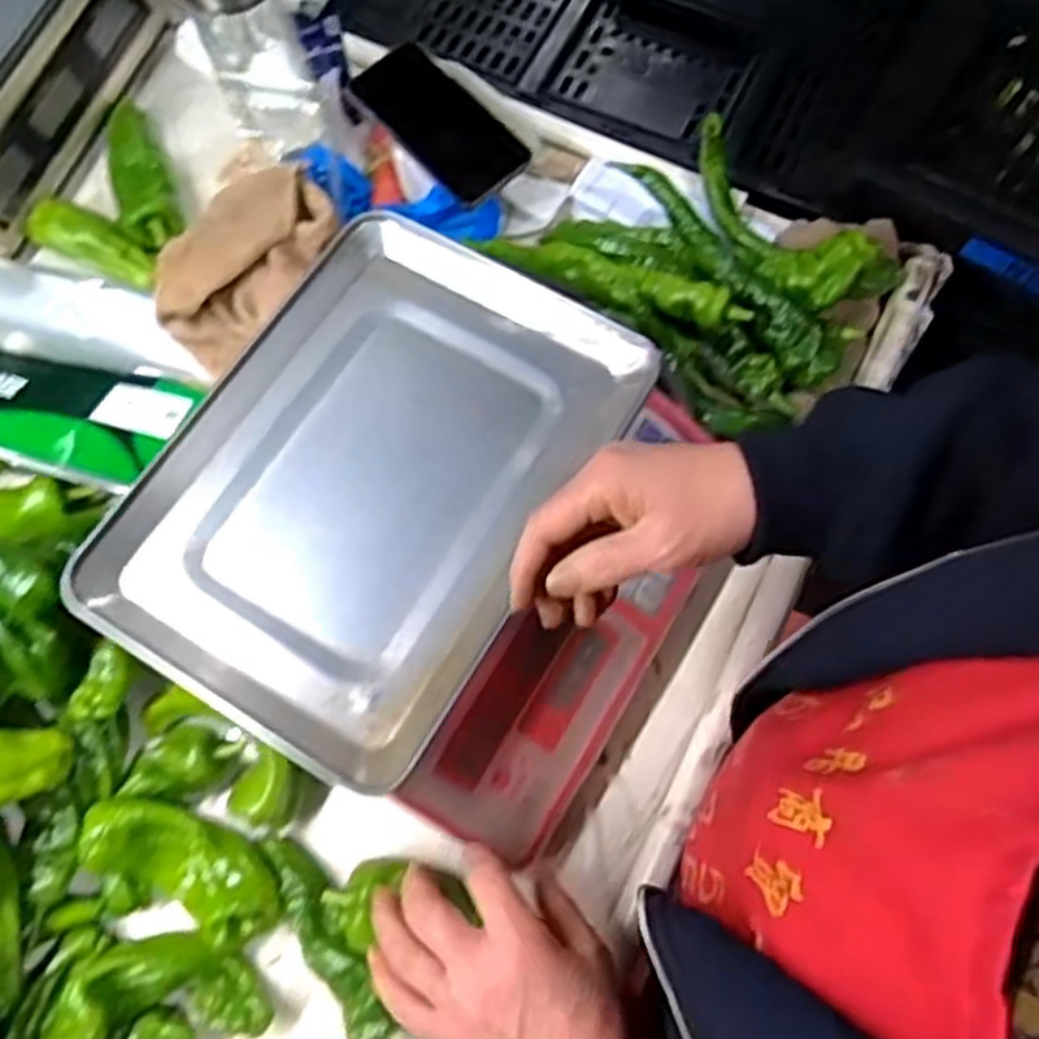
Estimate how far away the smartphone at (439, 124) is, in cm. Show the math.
Edges: (378, 60), (505, 185)
Physical size across the line of sight ≈ 13.6 cm
Size in the image = √((505 − 378)² + (185 − 60)²) = 178 px
Focal length ≈ 940 px
Distance = focal length × physical size ÷ size in the image = 940 × 13.6 ÷ 178 = 71.8 cm
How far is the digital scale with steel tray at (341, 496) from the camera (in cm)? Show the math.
Edges: (184, 421), (634, 697)
Physical size across the line of sight ≈ 34.0 cm
Size in the image = √((634 − 184)² + (697 − 421)²) = 528 px
Distance = focal length × physical size ÷ size in the image = 940 × 34.0 ÷ 528 = 60.5 cm
